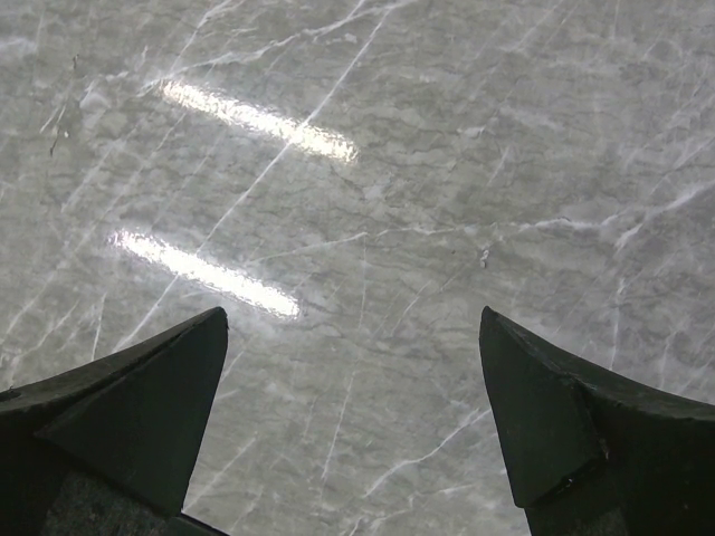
From this vantage point, how far off is the spot at pixel (473, 175)?
Answer: 29.7 cm
Has the spot at pixel (570, 220) got more than 44 cm of space between it and the camera?
Answer: No
Say whether the spot at pixel (133, 438) sits closer to the lens than the spot at pixel (352, 336) does.
Answer: Yes
camera to the spot at pixel (93, 228) distance pls
Answer: 34.1 cm
